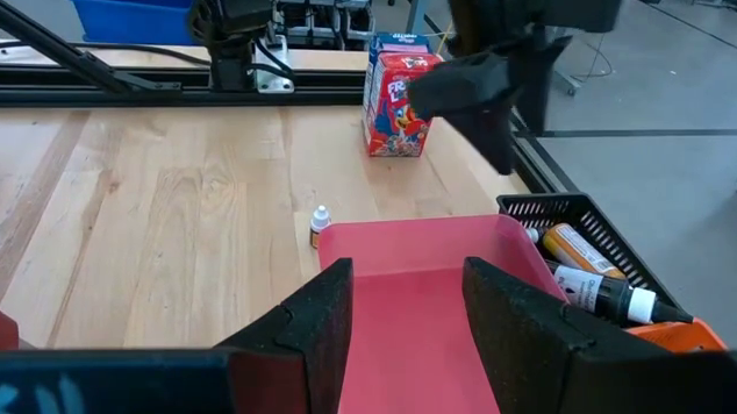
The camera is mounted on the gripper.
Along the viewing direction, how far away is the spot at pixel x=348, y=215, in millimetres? 410mm
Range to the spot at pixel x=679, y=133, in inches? 97.1in
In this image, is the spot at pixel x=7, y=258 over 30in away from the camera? no
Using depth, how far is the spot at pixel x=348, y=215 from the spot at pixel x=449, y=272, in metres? 0.123m
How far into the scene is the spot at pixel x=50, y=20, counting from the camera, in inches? 87.9in
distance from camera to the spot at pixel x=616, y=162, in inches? 83.1in
